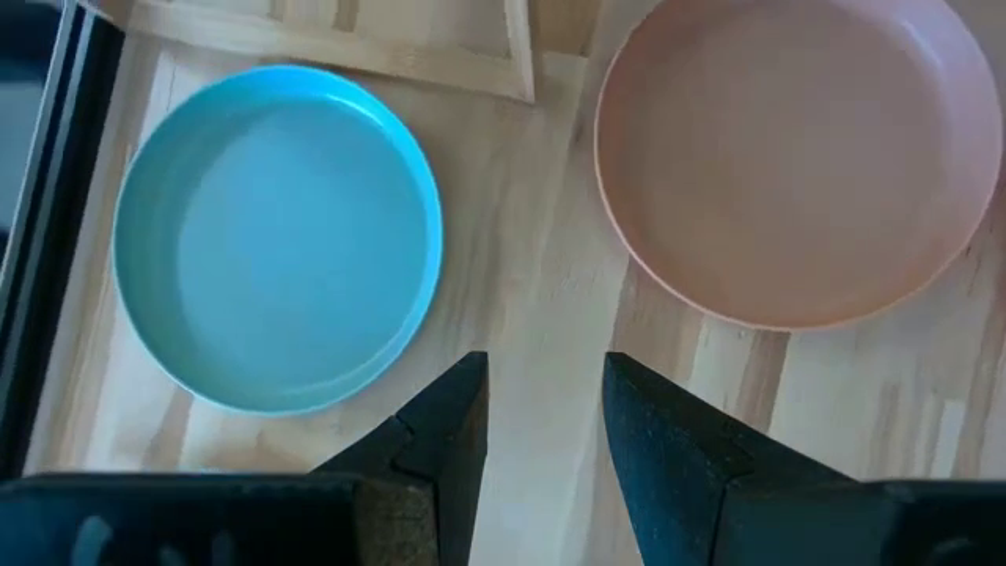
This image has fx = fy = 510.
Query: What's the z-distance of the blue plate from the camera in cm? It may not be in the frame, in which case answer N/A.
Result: 28.8 centimeters.
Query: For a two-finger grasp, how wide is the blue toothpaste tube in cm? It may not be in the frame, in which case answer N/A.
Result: N/A
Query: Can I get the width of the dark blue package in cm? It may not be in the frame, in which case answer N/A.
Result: N/A
